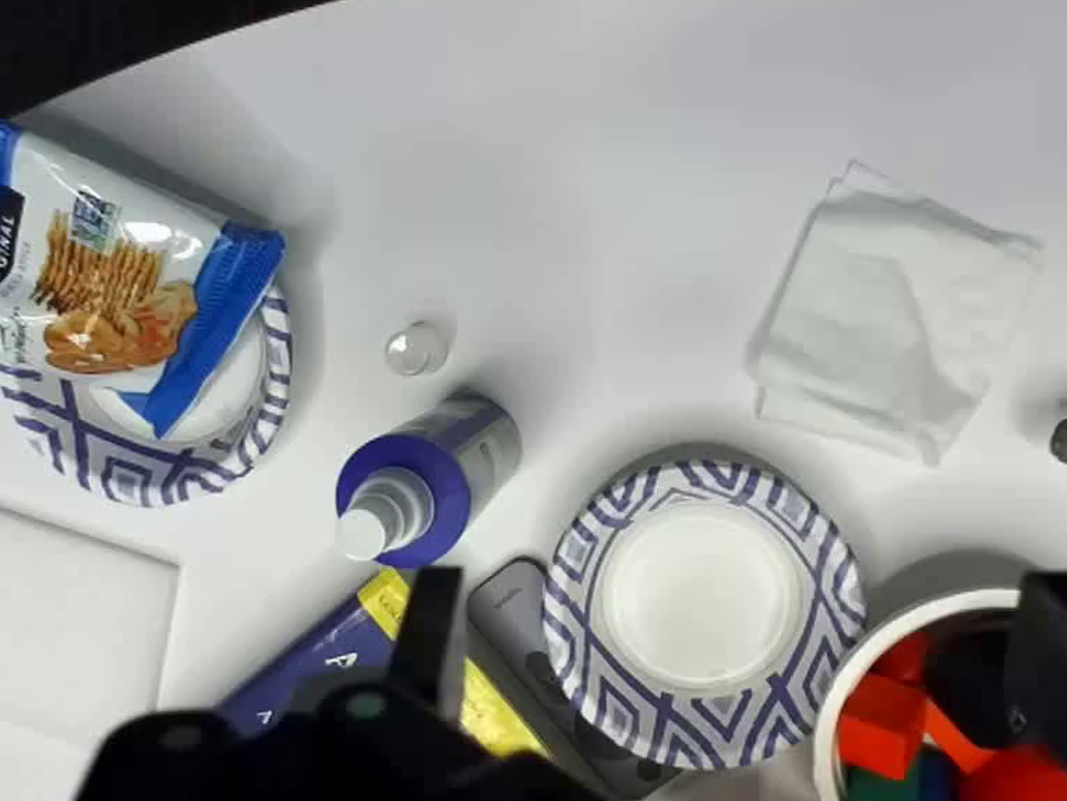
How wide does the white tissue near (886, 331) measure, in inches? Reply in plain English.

I'd say 4.1 inches.

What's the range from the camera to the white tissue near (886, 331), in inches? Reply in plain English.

The depth is 18.9 inches.

